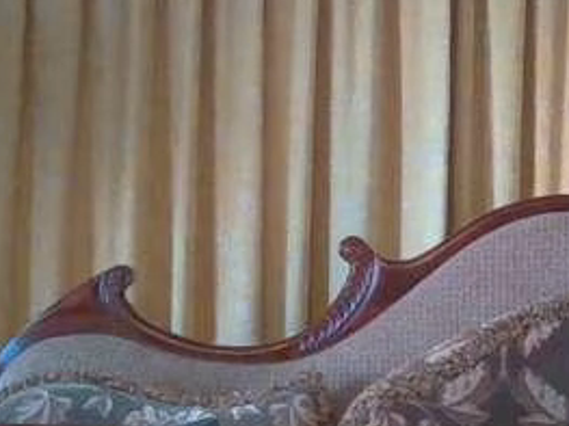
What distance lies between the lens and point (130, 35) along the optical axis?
2.616 metres

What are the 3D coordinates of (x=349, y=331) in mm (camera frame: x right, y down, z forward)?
(156, 281, 1988)

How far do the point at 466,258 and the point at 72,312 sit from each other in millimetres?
937

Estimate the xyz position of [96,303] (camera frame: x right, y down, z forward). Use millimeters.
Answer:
(-440, 216, 2059)

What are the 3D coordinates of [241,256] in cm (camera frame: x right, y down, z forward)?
(-12.3, 13.0, 255.3)

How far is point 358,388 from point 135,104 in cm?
118.7

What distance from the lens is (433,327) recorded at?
1892mm

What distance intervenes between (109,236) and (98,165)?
217 millimetres

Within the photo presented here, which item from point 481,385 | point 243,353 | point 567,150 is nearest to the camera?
point 481,385

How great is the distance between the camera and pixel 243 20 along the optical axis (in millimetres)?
2573

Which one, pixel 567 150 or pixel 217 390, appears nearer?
pixel 217 390

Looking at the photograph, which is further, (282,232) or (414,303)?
(282,232)

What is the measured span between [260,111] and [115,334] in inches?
33.48

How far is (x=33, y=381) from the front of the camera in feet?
5.991

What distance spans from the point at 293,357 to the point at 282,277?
0.577m

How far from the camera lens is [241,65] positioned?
8.428 feet

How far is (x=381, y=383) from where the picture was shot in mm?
1747

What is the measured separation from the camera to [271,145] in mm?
2552

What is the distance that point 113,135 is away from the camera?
2.616m

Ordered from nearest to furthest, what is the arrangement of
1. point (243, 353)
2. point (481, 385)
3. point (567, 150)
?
1. point (481, 385)
2. point (243, 353)
3. point (567, 150)

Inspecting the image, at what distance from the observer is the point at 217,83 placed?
2579 millimetres

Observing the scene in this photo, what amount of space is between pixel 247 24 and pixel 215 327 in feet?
2.993

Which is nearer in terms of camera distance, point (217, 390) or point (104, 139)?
point (217, 390)
